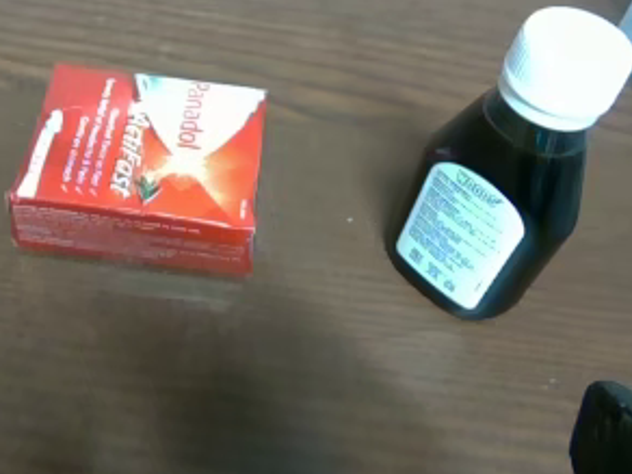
Query: Teleop here, how wide is the white cap so I can set the jaws? Tell me briefly.
Result: I'd say 2.9 centimeters.
